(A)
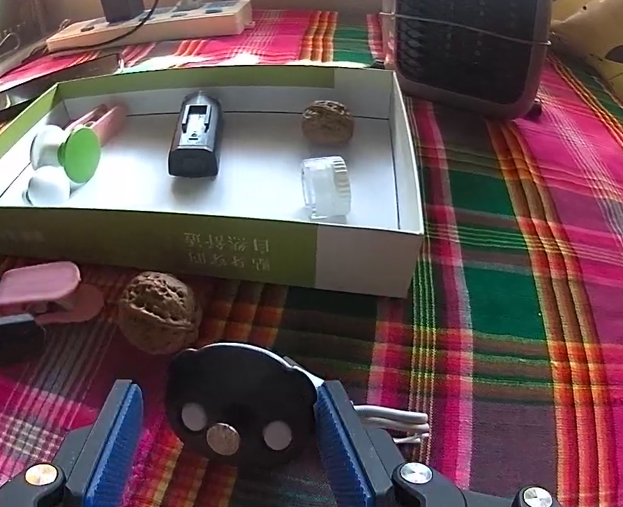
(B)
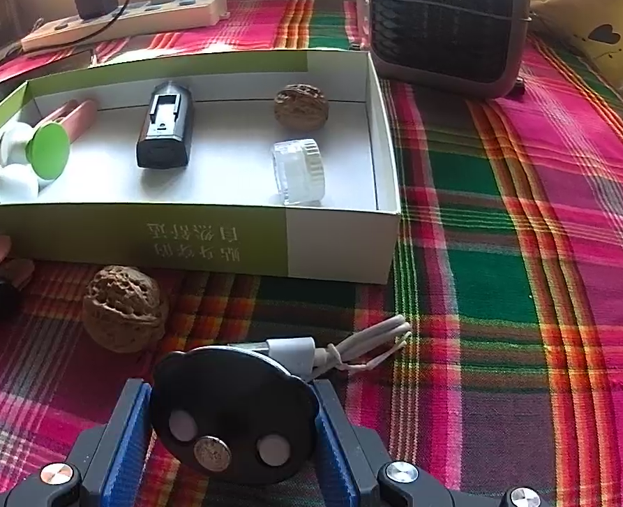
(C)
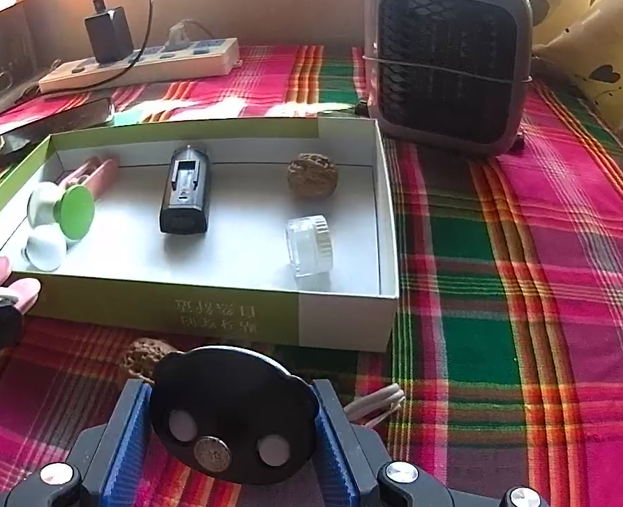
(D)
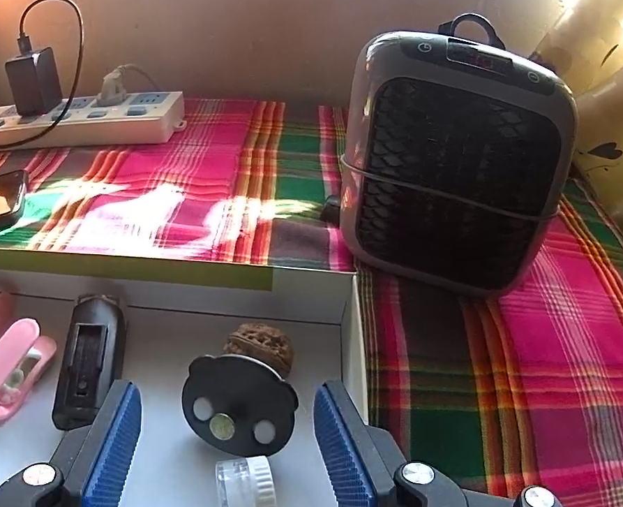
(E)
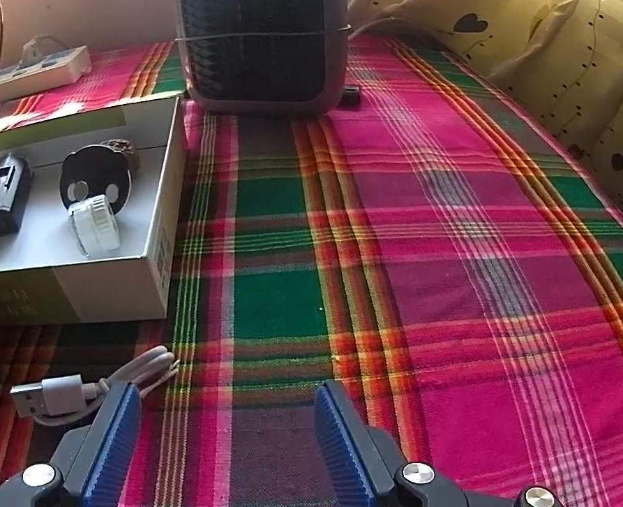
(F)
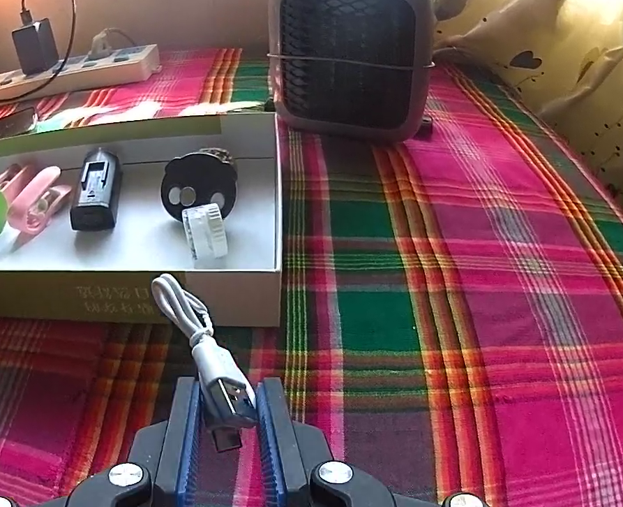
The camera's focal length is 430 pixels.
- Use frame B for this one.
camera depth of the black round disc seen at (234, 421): 4.0 inches
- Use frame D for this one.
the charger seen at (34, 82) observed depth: 13.1 inches
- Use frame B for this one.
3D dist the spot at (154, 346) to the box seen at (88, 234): 2.1 inches
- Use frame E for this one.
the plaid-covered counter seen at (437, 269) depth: 7.6 inches
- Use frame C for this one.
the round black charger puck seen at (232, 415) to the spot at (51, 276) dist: 4.6 inches
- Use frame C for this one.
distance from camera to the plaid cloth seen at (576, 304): 7.9 inches
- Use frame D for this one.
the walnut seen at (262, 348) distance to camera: 6.7 inches
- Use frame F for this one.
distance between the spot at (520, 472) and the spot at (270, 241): 6.6 inches
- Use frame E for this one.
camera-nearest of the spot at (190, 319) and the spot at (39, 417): the spot at (39, 417)
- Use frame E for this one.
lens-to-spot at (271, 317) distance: 6.7 inches
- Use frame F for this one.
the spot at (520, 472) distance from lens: 5.7 inches
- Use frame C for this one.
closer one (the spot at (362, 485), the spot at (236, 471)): the spot at (362, 485)
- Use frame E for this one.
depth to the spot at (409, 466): 3.2 inches
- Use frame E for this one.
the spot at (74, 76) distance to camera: 15.4 inches
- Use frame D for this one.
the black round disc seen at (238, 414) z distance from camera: 6.0 inches
